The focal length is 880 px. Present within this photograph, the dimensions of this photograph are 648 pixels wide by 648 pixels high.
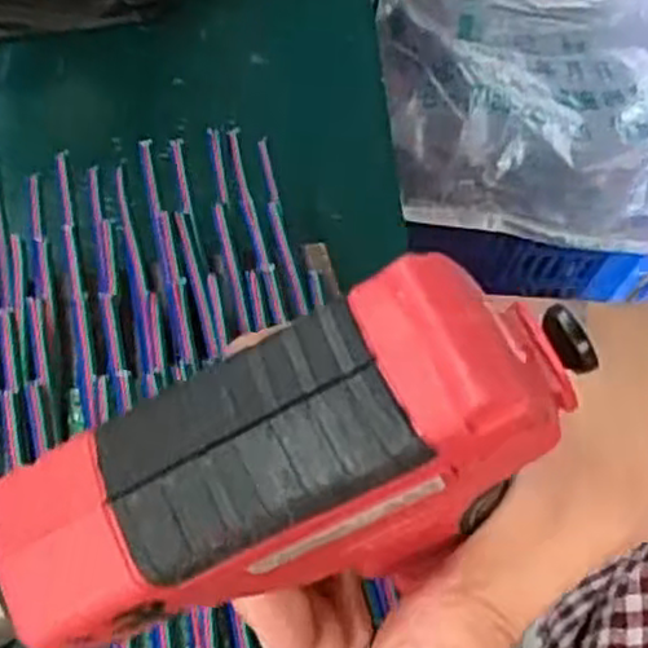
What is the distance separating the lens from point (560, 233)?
888 mm

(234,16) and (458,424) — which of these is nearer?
(458,424)

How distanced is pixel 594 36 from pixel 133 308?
79.8 centimetres

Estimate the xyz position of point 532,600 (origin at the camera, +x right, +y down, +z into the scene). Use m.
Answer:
(0.040, 0.054, 0.178)

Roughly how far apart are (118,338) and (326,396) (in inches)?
7.98

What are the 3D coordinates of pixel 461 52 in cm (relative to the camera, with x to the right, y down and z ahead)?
(13.6, -27.2, 89.2)

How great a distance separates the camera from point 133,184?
34.2cm

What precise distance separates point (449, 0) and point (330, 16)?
505 mm

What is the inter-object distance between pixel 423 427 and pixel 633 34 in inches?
38.43

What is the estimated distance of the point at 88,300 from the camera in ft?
1.04

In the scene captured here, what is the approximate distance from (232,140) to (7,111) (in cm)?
14.8

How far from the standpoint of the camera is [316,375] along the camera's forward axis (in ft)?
0.41

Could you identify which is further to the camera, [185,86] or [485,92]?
[485,92]

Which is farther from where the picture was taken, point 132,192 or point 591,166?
point 591,166

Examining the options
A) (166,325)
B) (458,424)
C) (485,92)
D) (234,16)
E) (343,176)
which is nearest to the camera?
(458,424)

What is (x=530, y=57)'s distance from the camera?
935 millimetres

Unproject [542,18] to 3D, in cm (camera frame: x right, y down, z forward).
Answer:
(23.3, -32.8, 96.1)

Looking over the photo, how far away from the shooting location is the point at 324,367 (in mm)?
126

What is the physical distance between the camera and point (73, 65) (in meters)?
0.44

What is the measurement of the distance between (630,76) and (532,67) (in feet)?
0.34

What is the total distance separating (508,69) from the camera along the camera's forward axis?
35.18 inches

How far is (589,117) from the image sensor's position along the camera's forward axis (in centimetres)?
89.9

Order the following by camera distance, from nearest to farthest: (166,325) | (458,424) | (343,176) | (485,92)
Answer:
1. (458,424)
2. (166,325)
3. (343,176)
4. (485,92)
